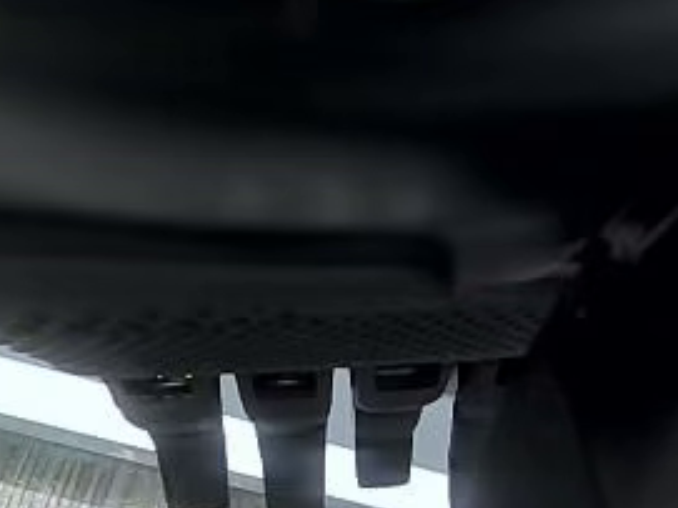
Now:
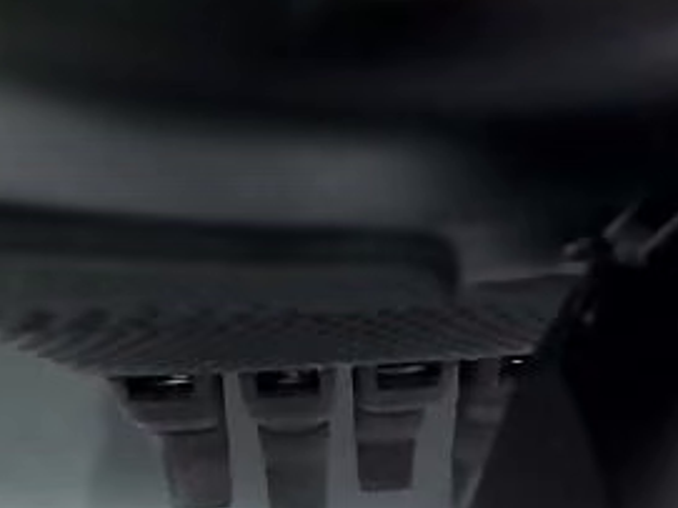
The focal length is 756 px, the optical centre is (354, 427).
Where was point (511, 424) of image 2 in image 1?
on the gripper
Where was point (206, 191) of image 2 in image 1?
on the gripper
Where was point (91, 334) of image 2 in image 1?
on the gripper
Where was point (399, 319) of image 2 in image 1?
on the gripper
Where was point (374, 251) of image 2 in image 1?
on the gripper
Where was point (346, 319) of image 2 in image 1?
on the gripper
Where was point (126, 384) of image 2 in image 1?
on the gripper
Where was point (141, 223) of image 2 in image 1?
on the gripper
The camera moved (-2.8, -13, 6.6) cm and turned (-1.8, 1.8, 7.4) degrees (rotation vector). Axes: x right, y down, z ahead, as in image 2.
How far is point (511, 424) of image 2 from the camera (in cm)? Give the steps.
Same point in image 1: it moves with the camera, so can't triangulate
Estimated depth: about 6.9 cm
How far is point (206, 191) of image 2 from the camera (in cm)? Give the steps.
Same point in image 1: it moves with the camera, so can't triangulate
Estimated depth: about 5.8 cm
